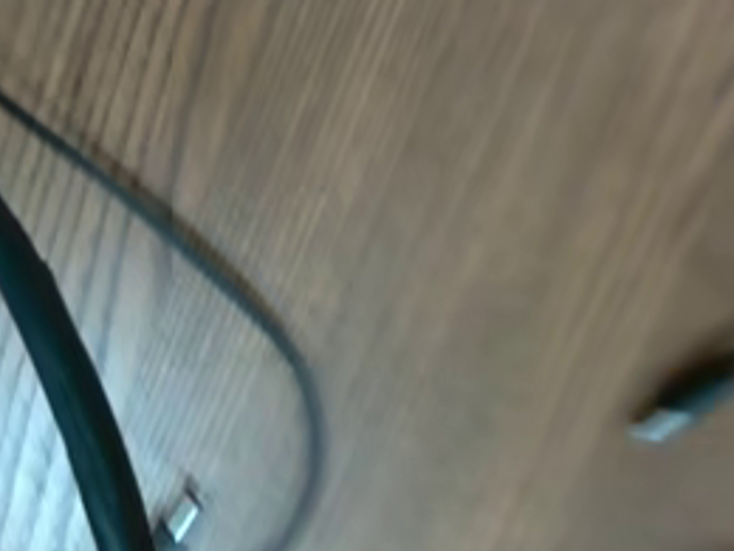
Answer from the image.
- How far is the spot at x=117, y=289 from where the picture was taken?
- 0.29 m
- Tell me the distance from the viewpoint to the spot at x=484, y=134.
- 0.33 m
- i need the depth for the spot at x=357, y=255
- 0.32 m
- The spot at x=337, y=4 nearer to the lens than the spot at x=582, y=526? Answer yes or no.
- yes
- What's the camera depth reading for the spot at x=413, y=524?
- 0.34 m
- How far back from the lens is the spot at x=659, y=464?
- 0.38 m
